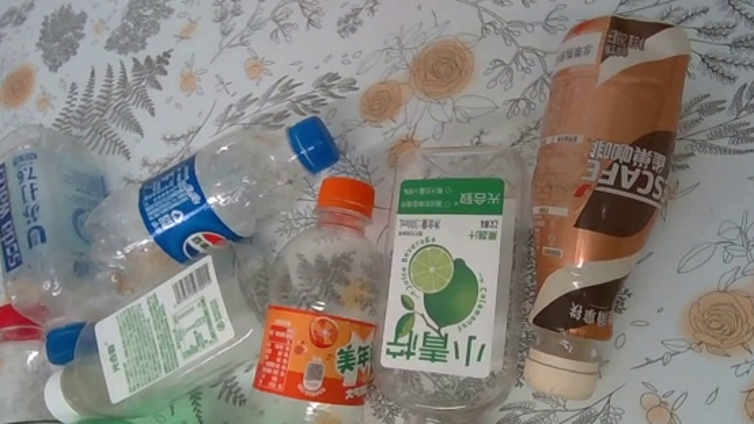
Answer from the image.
Between the brown coffee bottle at column 601, row 180 and the orange-capped bottle at column 322, row 343, the nearer to the camera turns out to be the brown coffee bottle.
Along the camera's viewing axis, the lime-label bottle at column 444, row 302 is 24.9 centimetres out.
Measured across, the brown coffee bottle at column 601, row 180 comes to 5.2 centimetres.
